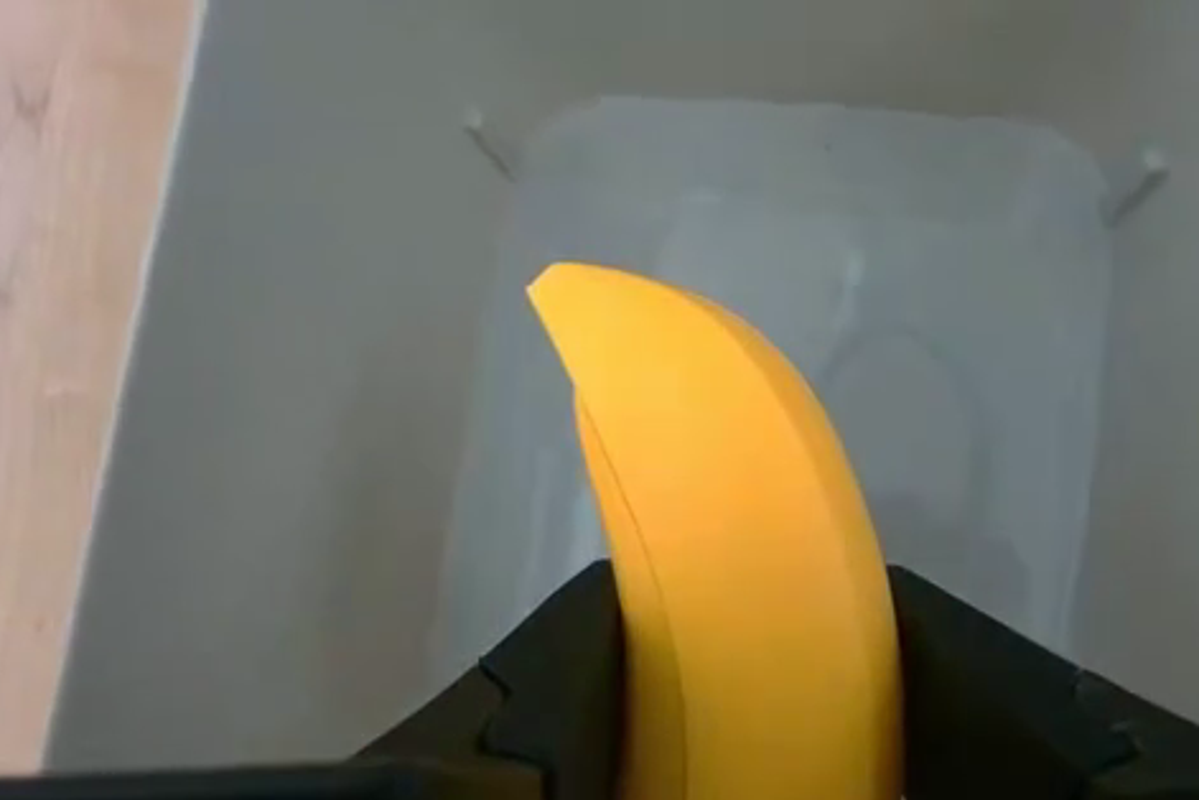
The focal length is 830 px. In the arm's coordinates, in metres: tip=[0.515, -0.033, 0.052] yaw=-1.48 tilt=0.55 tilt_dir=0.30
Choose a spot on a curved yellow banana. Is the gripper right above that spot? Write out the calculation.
Curved yellow banana: pixel (764, 742)
Spot straight below the gripper: (765, 610)
Gap right in the picture ≈ 0.001 m
Gap up in the picture ≈ -0.013 m
Picture right, in the arm's axes = (cos(yaw), sin(yaw)) = (cos(-1.48), sin(-1.48)) = (0.091, -0.996)
Picture up, in the arm's axes = (-sin(yaw), cos(yaw)) = (0.996, 0.091)
Move = gap right × picture right + gap up × picture up = 0.001 × (0.091, -0.996) + (-0.013) × (0.996, 0.091) = (-0.013, -0.002) m
Target = tip + move = (0.515, -0.033) + (-0.013, -0.002) = (0.502, -0.035) m
Length of the move = √((-0.013)² + (-0.002)²) = 0.013 m
Lined up (within 0.02 m)? 0.013 < 0.02, so yes
